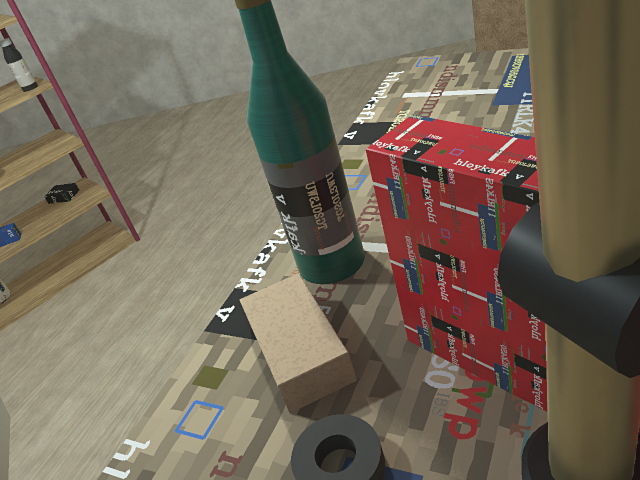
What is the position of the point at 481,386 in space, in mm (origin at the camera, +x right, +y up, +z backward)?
(131, -119, -483)

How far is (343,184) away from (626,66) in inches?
15.74

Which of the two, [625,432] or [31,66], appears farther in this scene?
[31,66]

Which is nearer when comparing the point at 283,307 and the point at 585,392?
the point at 585,392

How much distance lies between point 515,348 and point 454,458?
0.093 meters

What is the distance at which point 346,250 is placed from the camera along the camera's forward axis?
0.613 metres

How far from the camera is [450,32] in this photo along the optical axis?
106.76 inches

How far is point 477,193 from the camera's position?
0.369 m

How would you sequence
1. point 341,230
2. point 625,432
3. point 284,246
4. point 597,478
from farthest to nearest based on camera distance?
1. point 284,246
2. point 341,230
3. point 597,478
4. point 625,432

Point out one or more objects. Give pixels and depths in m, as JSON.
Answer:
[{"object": "box", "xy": [298, 342], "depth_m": 0.519}]

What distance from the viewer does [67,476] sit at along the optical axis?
130.1 centimetres

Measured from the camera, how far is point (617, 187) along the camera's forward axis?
0.728 feet

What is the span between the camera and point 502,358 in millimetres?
451

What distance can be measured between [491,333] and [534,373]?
4.1 cm

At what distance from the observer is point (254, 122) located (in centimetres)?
53.4

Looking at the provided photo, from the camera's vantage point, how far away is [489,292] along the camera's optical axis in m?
0.417

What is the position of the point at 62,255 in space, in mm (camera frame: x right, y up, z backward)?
(-885, -53, -2042)

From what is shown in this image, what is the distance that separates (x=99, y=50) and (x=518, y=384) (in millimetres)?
2789
